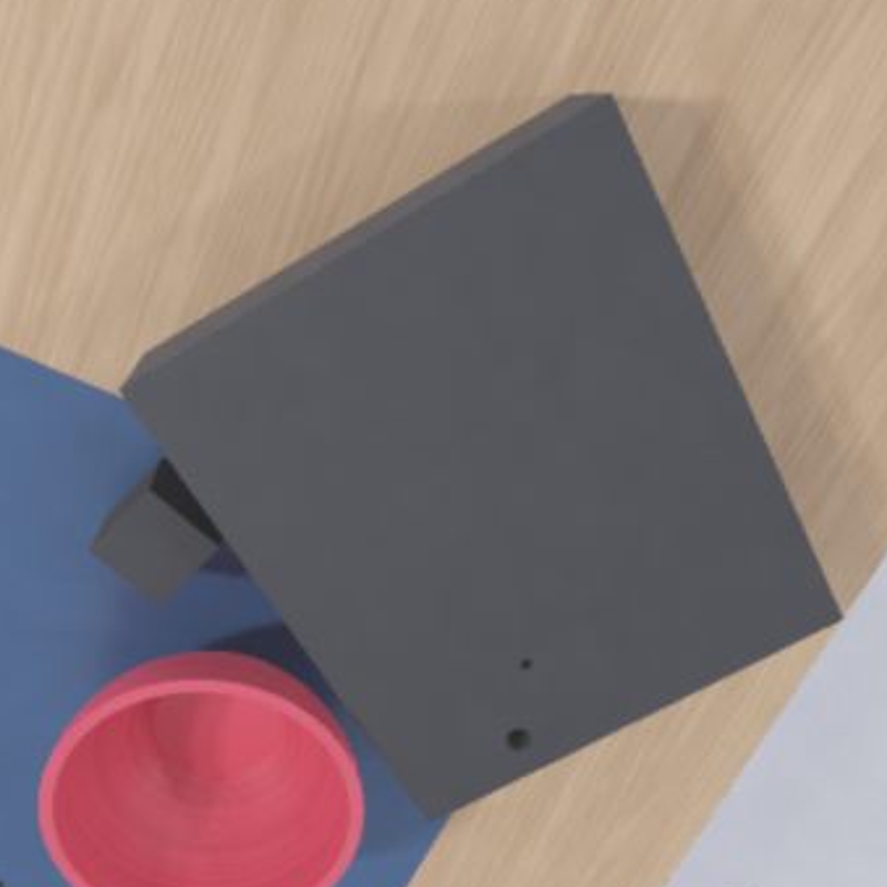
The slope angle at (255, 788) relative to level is 47 deg.
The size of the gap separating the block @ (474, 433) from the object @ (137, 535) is 0.9 cm.
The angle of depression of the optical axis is 69 deg.
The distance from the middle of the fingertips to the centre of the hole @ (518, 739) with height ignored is 14.6 cm.
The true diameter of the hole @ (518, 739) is 1.0 cm.
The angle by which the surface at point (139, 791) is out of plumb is 38 deg.
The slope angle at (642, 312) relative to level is 0 deg.
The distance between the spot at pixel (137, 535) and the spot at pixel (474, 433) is 12.9 cm.
